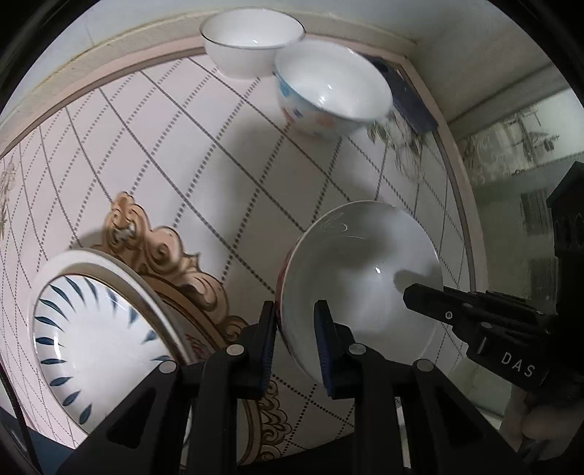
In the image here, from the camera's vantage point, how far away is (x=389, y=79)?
0.825 feet

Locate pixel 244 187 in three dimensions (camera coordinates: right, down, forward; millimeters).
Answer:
(-44, -55, 193)

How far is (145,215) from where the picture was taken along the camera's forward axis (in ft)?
0.55

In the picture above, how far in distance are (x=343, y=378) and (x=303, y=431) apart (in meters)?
0.20

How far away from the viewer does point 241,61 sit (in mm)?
178

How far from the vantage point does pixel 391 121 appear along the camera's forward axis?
0.808 ft

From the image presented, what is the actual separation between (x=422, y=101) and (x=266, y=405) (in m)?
0.47

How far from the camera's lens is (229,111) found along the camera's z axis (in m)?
0.20

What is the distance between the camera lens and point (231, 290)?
0.600ft

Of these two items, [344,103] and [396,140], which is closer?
[344,103]

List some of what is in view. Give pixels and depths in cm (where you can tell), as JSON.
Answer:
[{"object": "blue-streaked plate", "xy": [95, 340]}, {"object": "dotted diamond grid", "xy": [219, 175], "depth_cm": 18.8}, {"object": "plain white bowl", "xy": [252, 40]}, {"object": "gold ornament", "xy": [164, 256], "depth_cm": 17.1}]

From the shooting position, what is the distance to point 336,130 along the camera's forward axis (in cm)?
18.0

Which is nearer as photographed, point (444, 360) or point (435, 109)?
point (444, 360)

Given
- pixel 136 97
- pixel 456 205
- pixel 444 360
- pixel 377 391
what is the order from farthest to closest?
pixel 456 205
pixel 444 360
pixel 136 97
pixel 377 391

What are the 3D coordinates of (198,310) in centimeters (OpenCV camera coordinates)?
(-8.2, 5.3, 17.4)

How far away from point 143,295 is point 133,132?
0.17 m

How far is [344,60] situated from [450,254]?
0.895ft

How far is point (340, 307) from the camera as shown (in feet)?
0.51
